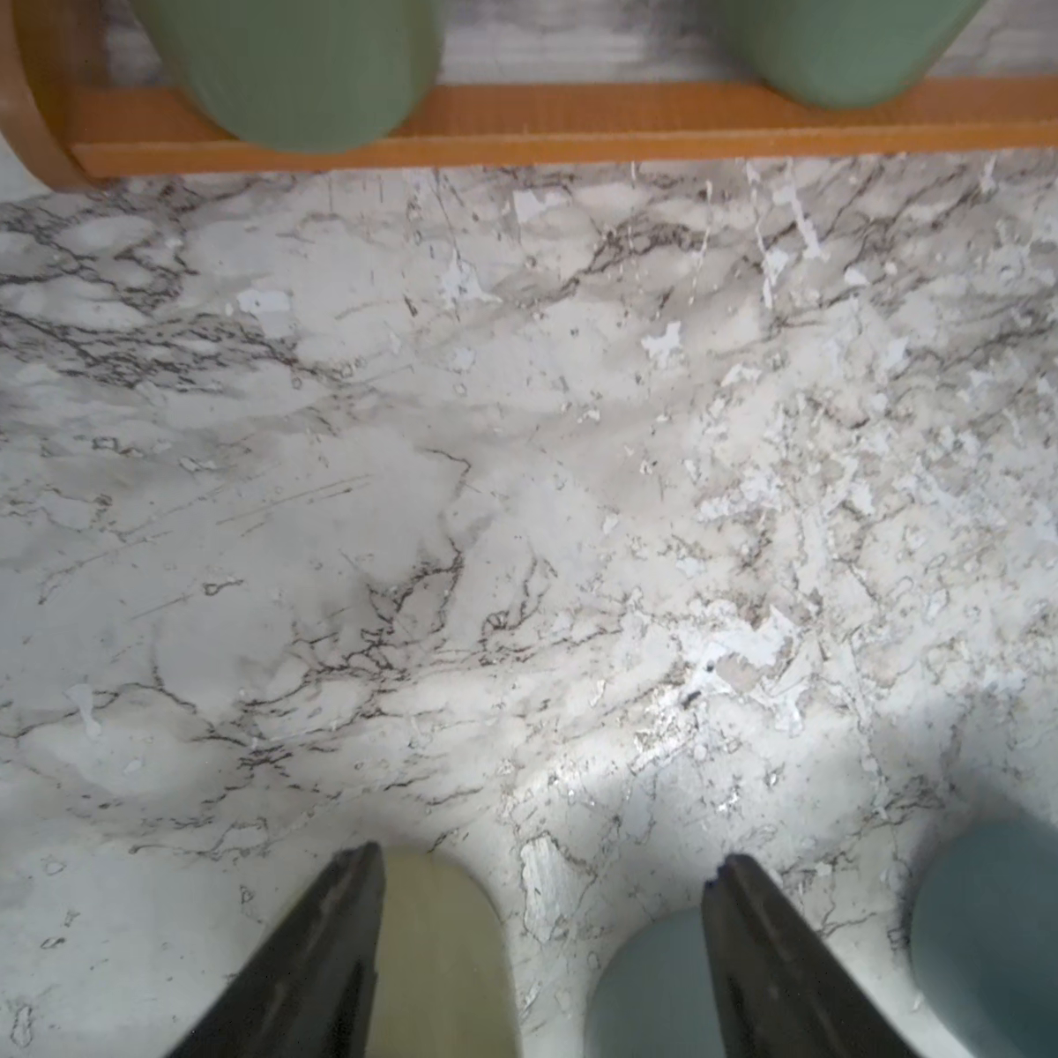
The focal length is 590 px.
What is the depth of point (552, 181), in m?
0.191
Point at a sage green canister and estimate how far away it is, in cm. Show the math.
Pixel: (309, 75)
Opposite edges: (174, 76), (435, 76)
Span in pixels = 435 - 174 = 261 px
Actual span: about 6.0 cm
Depth = focal length * actual span / span in pixels = 590 * 6.0 / 261 = 13.6 cm
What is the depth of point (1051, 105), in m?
0.187
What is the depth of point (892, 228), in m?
0.206
